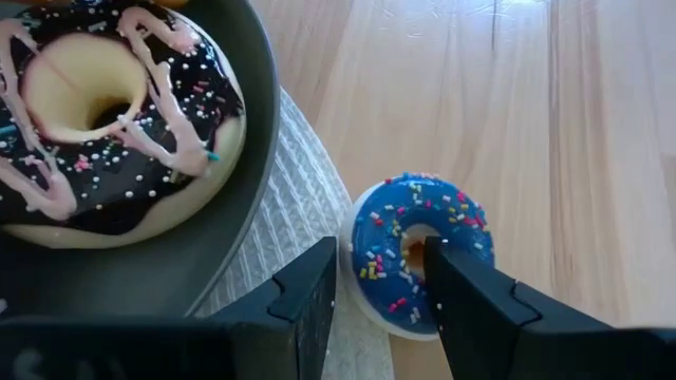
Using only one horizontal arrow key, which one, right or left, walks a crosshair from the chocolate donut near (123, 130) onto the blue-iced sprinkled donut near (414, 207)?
right
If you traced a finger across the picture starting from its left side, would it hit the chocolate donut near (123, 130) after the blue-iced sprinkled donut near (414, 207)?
no
